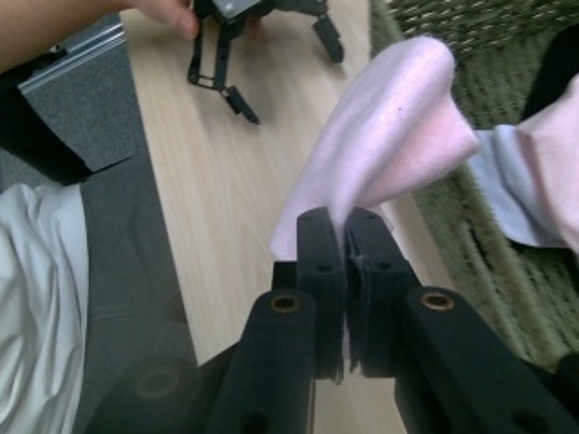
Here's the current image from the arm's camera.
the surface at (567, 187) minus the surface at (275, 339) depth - 182 millimeters
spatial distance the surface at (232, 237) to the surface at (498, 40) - 277 millimeters
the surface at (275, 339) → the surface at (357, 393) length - 258 millimeters
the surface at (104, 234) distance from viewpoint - 455 millimeters
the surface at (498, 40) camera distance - 316 millimeters
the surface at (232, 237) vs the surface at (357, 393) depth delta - 58 millimeters
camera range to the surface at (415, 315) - 66 millimeters
